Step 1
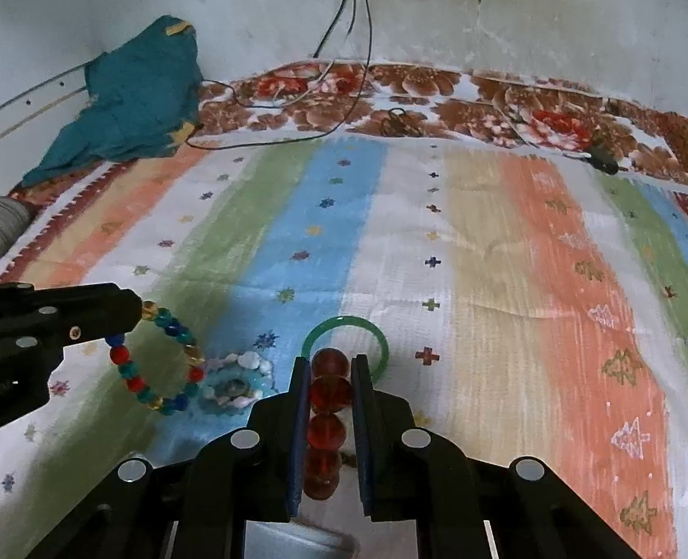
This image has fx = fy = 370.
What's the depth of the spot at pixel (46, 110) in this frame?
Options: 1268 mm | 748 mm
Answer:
748 mm
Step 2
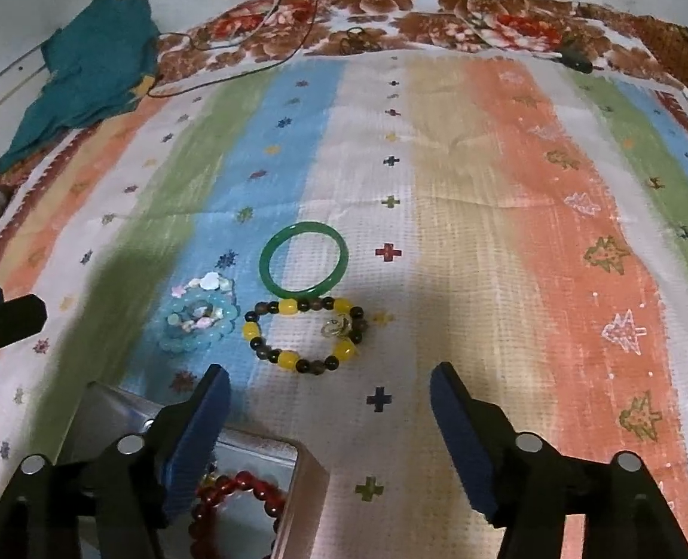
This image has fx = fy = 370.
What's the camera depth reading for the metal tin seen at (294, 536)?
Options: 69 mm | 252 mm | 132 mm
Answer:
132 mm
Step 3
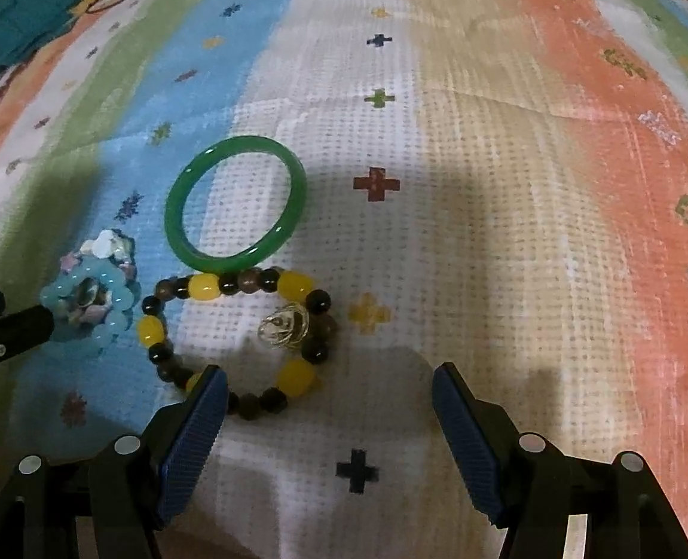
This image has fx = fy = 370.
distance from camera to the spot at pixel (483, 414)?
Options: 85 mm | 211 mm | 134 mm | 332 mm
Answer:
85 mm
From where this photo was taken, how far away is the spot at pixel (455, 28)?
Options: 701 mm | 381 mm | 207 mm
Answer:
207 mm
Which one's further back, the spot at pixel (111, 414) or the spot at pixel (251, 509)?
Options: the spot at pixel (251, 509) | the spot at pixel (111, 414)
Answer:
the spot at pixel (111, 414)
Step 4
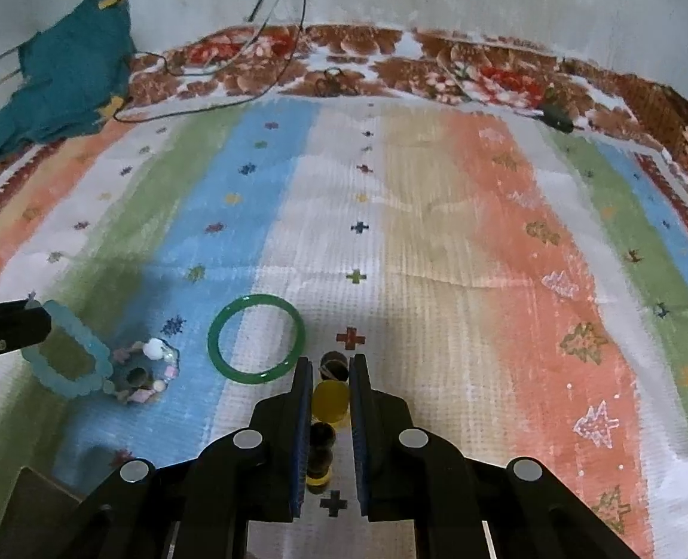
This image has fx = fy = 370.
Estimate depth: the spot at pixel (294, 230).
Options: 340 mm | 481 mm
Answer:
340 mm
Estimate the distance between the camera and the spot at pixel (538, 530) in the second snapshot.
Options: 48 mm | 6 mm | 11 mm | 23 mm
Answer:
48 mm
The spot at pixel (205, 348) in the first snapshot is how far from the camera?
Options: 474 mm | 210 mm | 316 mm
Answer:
316 mm
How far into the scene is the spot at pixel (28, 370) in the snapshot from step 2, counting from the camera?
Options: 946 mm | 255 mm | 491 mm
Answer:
255 mm
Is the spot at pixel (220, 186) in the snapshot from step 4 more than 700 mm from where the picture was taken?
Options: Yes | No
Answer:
No
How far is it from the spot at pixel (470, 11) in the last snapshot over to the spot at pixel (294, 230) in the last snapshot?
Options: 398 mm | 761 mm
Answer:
761 mm
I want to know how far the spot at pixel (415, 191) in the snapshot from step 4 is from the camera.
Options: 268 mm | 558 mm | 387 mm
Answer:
387 mm
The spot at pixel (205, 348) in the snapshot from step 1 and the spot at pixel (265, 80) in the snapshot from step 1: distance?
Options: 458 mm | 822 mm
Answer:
822 mm
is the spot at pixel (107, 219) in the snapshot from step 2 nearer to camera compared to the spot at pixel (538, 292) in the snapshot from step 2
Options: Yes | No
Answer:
No
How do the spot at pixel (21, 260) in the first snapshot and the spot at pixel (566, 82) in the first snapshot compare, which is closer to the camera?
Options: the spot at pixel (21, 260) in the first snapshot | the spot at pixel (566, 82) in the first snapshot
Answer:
the spot at pixel (21, 260) in the first snapshot
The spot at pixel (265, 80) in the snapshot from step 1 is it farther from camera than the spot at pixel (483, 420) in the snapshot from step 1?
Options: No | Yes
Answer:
Yes
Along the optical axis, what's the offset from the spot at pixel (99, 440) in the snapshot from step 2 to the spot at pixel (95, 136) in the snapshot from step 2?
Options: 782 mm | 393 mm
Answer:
393 mm
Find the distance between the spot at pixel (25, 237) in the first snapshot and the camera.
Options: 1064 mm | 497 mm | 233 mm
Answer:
497 mm
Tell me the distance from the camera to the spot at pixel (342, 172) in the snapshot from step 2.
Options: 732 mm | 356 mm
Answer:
356 mm
